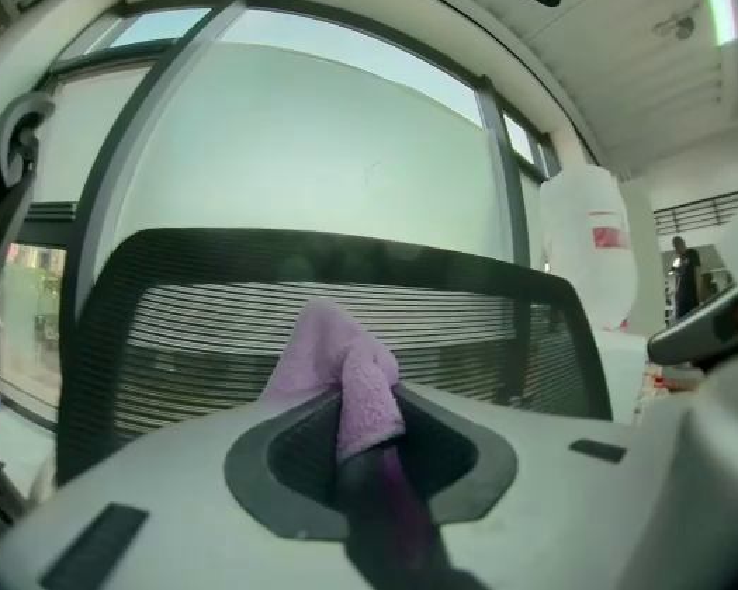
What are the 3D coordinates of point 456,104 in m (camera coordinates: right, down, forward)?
(0.532, -1.126, 0.937)

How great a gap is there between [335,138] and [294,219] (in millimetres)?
359

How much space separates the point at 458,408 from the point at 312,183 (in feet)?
2.349

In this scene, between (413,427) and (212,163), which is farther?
(212,163)

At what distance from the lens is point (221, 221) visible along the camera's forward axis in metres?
0.518

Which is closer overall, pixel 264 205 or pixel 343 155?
pixel 264 205

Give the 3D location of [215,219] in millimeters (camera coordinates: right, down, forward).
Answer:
(-445, -213, 510)

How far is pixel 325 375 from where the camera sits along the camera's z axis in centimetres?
11.0

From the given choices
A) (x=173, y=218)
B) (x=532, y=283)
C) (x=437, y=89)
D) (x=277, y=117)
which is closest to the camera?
(x=532, y=283)

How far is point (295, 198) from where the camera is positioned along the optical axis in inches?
23.74

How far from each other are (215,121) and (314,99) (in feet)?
1.237

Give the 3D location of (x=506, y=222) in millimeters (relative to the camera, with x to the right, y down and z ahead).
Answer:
(739, -377, 984)

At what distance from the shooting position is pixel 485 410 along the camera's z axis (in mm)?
73

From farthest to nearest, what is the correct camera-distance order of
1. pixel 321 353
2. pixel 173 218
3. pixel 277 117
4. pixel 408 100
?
pixel 408 100, pixel 277 117, pixel 173 218, pixel 321 353

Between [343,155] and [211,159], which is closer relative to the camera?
[211,159]

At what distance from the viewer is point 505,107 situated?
3.681ft

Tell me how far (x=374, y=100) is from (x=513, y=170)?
2.735 ft

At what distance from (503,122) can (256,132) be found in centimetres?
139.1

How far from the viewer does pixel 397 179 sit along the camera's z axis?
74.7cm

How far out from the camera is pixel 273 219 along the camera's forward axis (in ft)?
1.894

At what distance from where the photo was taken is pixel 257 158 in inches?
21.68

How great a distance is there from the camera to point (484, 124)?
101.3 centimetres

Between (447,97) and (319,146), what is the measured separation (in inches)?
37.34
